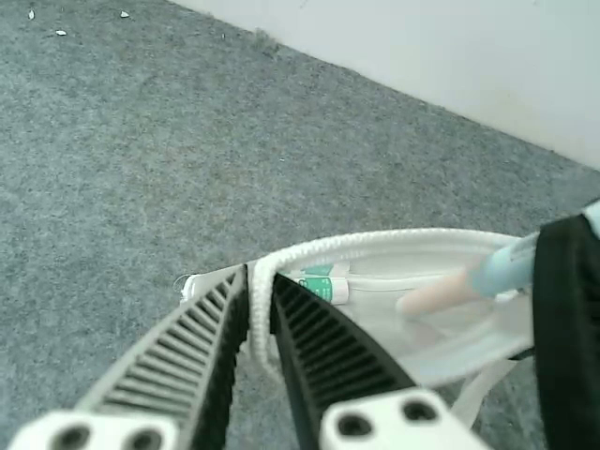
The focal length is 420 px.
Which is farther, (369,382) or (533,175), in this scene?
(533,175)

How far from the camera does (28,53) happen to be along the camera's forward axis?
38.8 centimetres

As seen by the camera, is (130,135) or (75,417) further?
(130,135)

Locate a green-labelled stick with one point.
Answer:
(319,282)

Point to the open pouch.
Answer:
(450, 342)

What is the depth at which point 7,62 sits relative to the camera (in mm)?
381

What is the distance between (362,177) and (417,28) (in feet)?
0.537

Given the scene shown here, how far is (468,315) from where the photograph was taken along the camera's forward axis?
16.5cm

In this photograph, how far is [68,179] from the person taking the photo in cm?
33.3

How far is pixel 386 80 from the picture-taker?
0.450 m

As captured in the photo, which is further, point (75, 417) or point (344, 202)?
point (344, 202)

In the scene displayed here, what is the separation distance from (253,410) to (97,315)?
0.123 m

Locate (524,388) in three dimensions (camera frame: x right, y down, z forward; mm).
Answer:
(165, 117, 309)

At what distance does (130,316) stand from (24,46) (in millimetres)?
288

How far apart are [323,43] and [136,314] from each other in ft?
1.075

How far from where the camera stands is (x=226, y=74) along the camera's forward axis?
40.7 centimetres

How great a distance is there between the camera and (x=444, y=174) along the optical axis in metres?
0.385

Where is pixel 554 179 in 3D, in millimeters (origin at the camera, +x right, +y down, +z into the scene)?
(241, -46, 399)

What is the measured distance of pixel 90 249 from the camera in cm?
30.8
